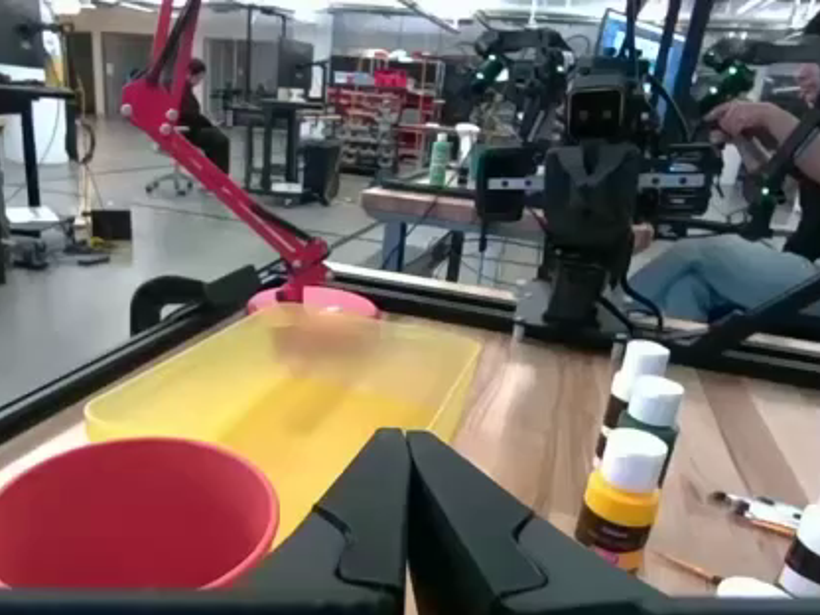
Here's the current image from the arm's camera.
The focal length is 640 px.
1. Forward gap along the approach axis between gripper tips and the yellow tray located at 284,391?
40.5 cm.
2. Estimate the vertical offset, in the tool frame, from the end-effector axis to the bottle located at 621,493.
Down: 10.9 cm.
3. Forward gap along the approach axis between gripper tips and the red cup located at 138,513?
10.3 cm.
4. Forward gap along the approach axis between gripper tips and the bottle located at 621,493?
16.9 cm.
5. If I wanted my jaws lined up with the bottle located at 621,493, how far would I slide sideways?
Right: 12.1 cm.
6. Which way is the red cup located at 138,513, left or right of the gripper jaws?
Left.
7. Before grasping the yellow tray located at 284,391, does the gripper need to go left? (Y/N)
Y.
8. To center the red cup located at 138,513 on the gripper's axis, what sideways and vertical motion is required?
Left: 8.7 cm, then down: 7.7 cm.
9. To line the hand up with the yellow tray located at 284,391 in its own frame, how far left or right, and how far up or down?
Left: 6.5 cm, then down: 15.4 cm.
